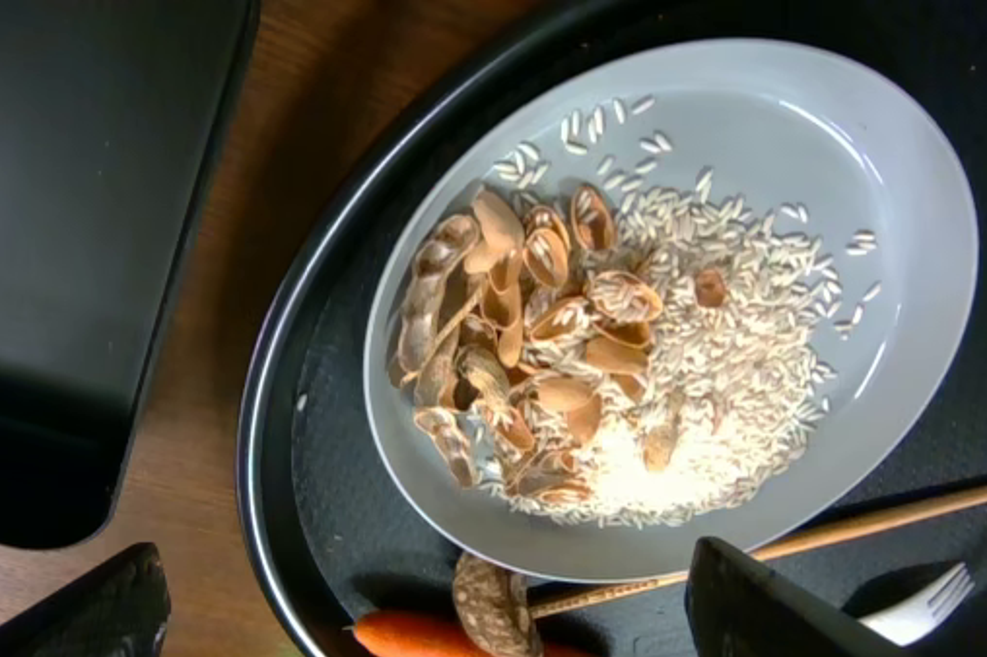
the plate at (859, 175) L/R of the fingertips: right
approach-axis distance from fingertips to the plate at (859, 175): 12.2 centimeters
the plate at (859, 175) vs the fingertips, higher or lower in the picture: higher
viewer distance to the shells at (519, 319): 19.3 centimeters
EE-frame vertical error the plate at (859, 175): 3.7 centimeters up
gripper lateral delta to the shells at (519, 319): 2.7 centimeters to the right
